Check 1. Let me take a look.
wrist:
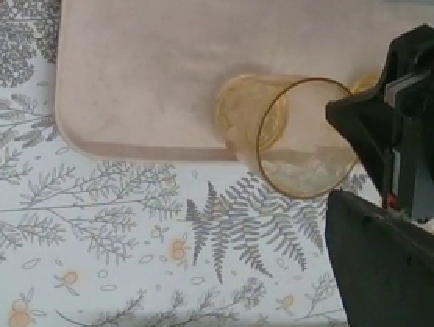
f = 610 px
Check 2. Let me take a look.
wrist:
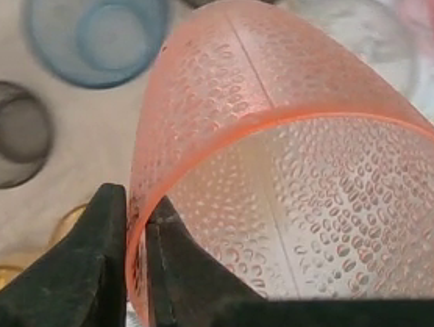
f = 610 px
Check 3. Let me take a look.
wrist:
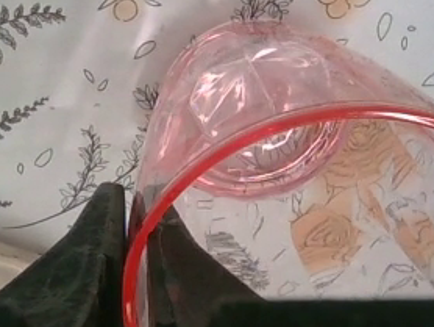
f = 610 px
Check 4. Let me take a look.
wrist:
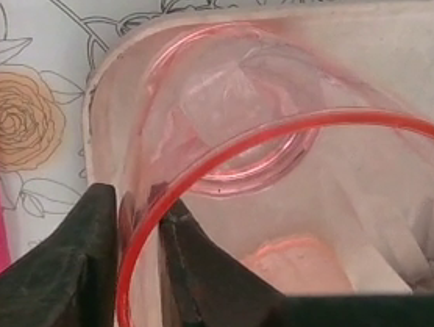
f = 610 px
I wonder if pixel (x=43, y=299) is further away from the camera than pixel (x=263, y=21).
No.
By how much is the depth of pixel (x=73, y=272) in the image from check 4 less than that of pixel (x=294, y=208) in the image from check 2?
86 mm.
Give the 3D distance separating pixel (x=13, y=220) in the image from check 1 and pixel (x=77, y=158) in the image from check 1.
56 mm.
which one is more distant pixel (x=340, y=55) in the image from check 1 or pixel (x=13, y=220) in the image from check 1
Pixel (x=340, y=55) in the image from check 1.
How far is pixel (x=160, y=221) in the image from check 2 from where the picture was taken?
118 mm.
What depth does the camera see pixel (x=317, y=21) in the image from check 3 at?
194 mm.
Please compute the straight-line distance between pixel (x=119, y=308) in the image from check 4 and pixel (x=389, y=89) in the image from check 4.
134 mm.
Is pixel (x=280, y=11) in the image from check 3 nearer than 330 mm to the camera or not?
Yes.
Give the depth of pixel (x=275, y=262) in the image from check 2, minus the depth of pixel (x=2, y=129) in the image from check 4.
-27 mm.
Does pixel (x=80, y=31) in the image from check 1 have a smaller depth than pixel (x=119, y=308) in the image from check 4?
No.
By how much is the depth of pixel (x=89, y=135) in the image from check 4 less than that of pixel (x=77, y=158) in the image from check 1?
186 mm.
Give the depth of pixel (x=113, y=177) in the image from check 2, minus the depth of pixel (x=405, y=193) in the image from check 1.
173 mm.
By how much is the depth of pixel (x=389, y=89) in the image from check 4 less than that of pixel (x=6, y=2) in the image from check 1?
132 mm.
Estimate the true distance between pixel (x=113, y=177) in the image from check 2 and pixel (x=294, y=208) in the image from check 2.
325 mm.
